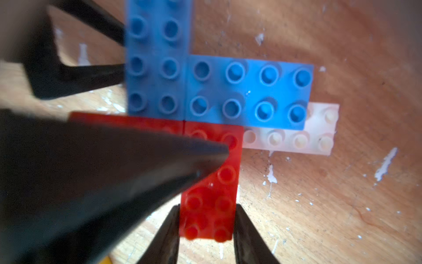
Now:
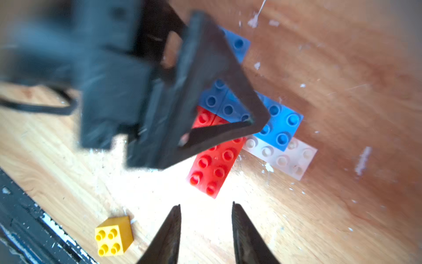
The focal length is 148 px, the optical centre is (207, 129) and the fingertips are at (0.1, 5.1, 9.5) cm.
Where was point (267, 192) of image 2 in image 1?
[269, 206]
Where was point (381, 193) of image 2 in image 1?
[399, 199]
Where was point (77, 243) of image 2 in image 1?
out of view
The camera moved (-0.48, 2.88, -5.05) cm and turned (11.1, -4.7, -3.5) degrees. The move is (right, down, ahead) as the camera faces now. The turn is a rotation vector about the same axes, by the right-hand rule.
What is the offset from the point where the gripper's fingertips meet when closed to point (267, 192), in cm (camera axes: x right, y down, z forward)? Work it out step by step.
Match in image 1: (269, 206)
Lens distortion: small
Without the rotation = (269, 206) rotated by (-11.1, 4.7, 3.5) degrees = (287, 257)
Disparity in y = 257 − 192 = 65 px
Pixels from centre = 257 − 129 = 128 px
Depth = (focal length × move down − pixels from centre × move ahead) / disparity = (148 × 2.88 − 128 × (-5.05)) / 65 = (426.24 − (-646.4)) / 65 = 1072.64 / 65 = 16.5 cm
Right of the camera ≈ 6.8 cm
Down from the camera ≈ 6.6 cm
From the fingertips = (right, down, depth) − fingertips = (6.8, 6.6, 16.5) − (0.1, 5.1, 9.5) = (6.7, 1.5, 7.0) cm
If I closed now, would that point be between the fingertips? no
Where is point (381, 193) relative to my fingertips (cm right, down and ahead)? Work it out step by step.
Match in image 1: (399, 199)
Lens distortion: small
Without the rotation = (399, 199) rotated by (-11.1, 4.7, 3.5) degrees = (462, 268)
Disparity in x = 462 − 381 = 81 px
Pixels from centre = 462 − 207 = 255 px
Depth = (focal length × move right − pixels from centre × move ahead) / disparity = (148 × (-0.48) − 255 × (-5.05)) / 81 = (-71.04 − (-1287.75)) / 81 = 1216.71 / 81 = 15.0 cm
Right of the camera ≈ 17.7 cm
Down from the camera ≈ 6.2 cm
From the fingertips = (right, down, depth) − fingertips = (17.7, 6.2, 15.0) − (0.1, 5.1, 9.5) = (17.6, 1.1, 5.5) cm
If I closed now, would that point be between the fingertips? no
